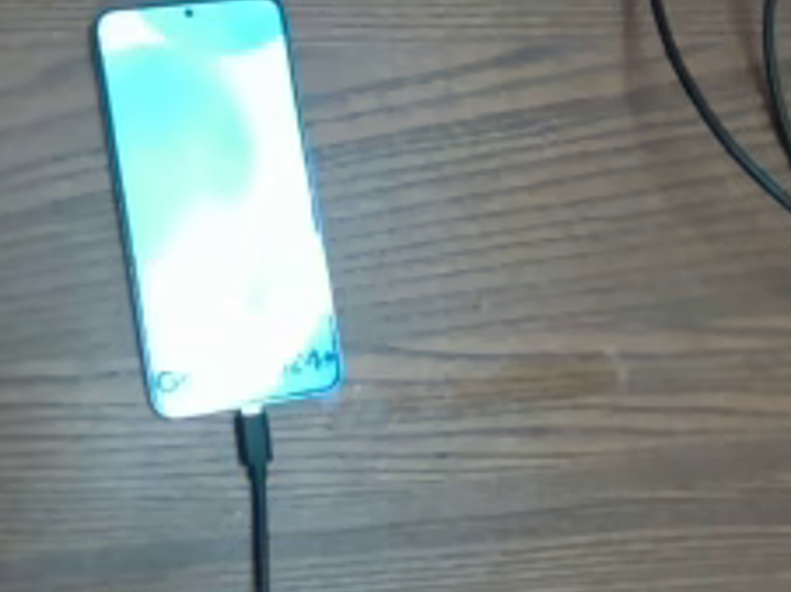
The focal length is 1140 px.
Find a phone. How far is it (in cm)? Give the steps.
Position in the image: (194, 57)
Opposite edges: (186, 1), (250, 406)
Apparent span = sqrt((250 - 186)**2 + (406 - 1)**2) = 410 px
Physical span ~ 15.8 cm
Distance from the camera = focal length * physical span / apparent span = 1140 * 15.8 / 410 = 43.9 cm
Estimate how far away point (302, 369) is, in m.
0.446
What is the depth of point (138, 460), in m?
0.441
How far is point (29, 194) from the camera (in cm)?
43.4
